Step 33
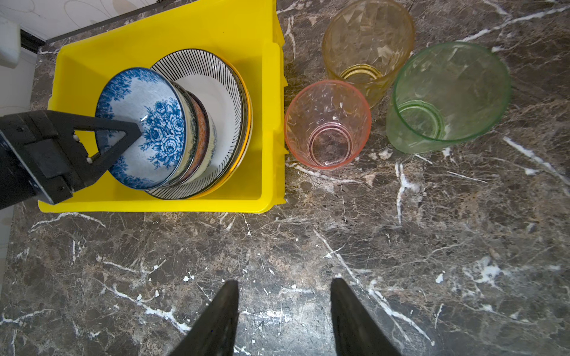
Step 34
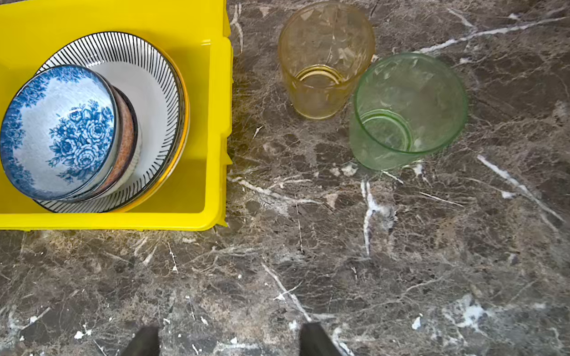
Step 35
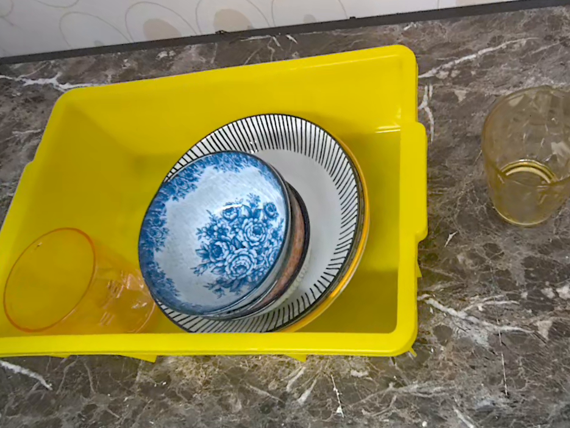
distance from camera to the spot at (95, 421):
0.439 m
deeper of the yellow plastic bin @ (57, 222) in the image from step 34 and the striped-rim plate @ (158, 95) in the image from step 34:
the striped-rim plate
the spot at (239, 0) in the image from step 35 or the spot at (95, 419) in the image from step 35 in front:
the spot at (95, 419) in the image from step 35
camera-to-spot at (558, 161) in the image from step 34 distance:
0.347 m
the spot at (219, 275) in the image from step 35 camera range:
0.353 m
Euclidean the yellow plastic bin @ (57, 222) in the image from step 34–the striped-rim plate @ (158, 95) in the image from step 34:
0.162 m
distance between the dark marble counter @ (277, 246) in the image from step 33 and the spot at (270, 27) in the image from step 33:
0.255 m
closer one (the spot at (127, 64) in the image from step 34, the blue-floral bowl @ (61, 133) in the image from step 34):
the blue-floral bowl @ (61, 133) in the image from step 34
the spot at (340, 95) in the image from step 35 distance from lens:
0.398 m
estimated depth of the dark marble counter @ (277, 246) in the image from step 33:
0.286 m
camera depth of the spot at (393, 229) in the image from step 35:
0.383 m
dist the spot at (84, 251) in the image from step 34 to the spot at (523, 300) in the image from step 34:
0.449 m
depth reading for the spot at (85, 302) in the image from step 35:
0.385 m
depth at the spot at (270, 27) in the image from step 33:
0.216 m
